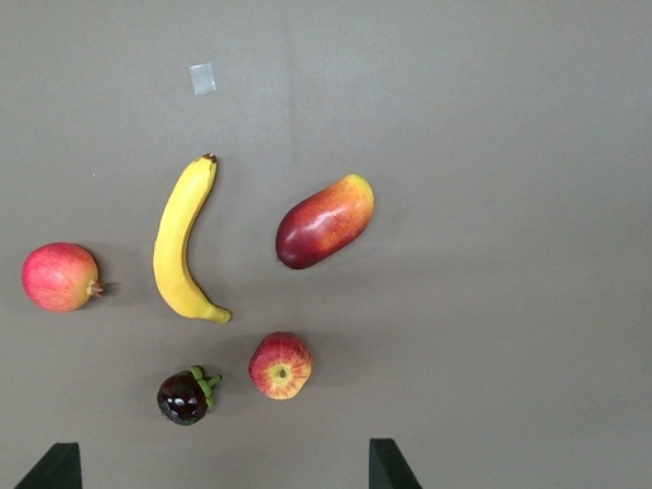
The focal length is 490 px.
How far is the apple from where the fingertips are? 37.2 cm
